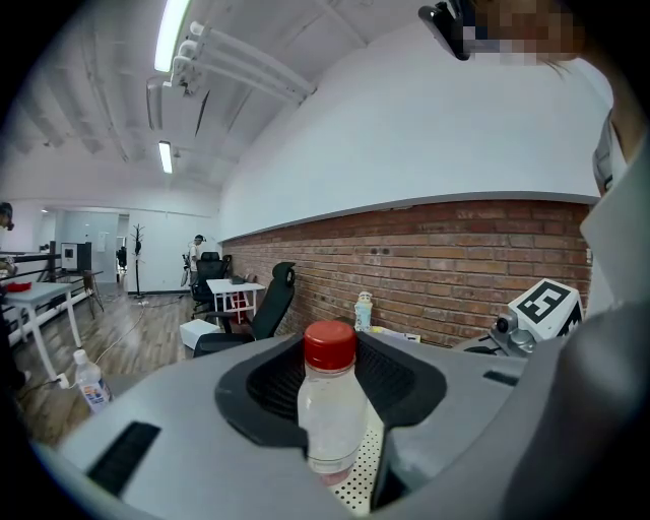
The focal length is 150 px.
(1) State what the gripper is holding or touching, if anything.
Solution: The gripper appears to be holding a clear plastic bottle.
(2) Which is the more distant of the surface at <245, 226> and the surface at <443, 277>?
Solution: The surface at <245, 226>.
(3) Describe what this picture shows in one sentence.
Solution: A wide-angle view from a gripper shows a clear bottle with a red cap up close, with a workspace of desks, office chairs and a white wall with a brick section behind it.
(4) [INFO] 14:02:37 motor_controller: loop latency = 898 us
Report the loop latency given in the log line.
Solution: 898 us
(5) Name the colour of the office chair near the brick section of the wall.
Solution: The office chair is black.
(6) Camera-to-surface at <453, 175> range? (Unit: mm)
Solution: 471 millimeters.
